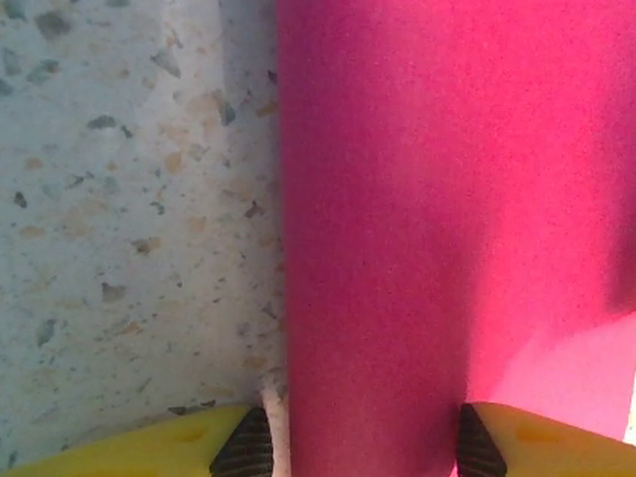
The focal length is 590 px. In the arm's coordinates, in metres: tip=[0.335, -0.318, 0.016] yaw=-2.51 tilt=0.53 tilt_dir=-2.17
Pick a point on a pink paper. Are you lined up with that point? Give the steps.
Pink paper: at (489, 6)
Where the gripper would land: (357, 429)
Offset right in the picture ~ 0.019 m
Offset up in the picture ~ 0.063 m
Picture right, in the arm's axes = (cos(yaw), sin(yaw)) = (cos(-2.51), sin(-2.51)) = (-0.807, -0.590)
Picture up, in the arm's axes = (-sin(yaw), cos(yaw)) = (0.590, -0.807)
Move = offset right * picture right + offset up * picture up = 0.019 * (-0.807, -0.590) + 0.063 * (0.590, -0.807) = (0.022, -0.062) m
Target = tip + move = (0.335, -0.318) + (0.022, -0.062) = (0.357, -0.380) m
Distance to move = sqrt(0.022**2 + (-0.062)**2) = 0.066 m
Lined up (within 0.02 m)? 0.066 >= 0.02, so no
